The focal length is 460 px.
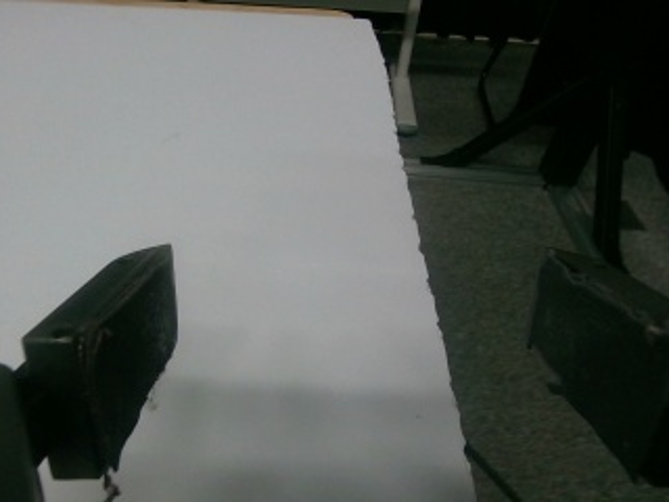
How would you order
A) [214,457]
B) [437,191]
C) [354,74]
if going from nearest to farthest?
[214,457]
[354,74]
[437,191]

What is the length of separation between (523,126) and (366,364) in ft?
4.124

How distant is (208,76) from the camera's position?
27.4 centimetres

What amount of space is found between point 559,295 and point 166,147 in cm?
18.7

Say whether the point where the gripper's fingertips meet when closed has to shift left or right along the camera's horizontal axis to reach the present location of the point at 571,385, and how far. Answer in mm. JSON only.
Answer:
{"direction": "right", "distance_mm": 40}

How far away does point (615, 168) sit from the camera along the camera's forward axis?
1.060 meters

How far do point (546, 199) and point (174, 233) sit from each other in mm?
1372

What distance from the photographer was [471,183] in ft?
4.567

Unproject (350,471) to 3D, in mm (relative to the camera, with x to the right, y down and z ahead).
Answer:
(4, 57, 117)

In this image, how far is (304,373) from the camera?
136 millimetres

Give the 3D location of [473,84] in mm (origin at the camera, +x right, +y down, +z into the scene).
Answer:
(580, -699, 1942)

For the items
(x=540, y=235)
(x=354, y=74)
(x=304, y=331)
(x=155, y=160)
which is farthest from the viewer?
(x=540, y=235)

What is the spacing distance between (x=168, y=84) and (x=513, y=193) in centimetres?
126.9

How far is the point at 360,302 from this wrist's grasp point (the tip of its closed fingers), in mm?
47

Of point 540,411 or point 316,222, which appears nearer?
point 316,222

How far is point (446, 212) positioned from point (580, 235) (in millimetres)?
356

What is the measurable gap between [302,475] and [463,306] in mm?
978

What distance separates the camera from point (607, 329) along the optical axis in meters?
0.075

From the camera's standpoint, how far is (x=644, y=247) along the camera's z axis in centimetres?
119.3

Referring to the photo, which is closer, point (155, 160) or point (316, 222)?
point (316, 222)

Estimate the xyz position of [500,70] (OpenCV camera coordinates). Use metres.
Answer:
(0.732, -0.801, 2.052)

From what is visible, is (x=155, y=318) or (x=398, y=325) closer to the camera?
(x=155, y=318)

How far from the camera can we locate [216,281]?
15.8 cm

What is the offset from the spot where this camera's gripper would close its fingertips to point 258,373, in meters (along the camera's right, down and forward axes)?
(-0.025, 0.030, 0.022)

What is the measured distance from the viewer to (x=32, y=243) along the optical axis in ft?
0.533

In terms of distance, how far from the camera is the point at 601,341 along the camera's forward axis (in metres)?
0.076

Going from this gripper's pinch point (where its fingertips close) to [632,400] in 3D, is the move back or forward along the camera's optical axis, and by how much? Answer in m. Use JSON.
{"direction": "back", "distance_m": 0.042}
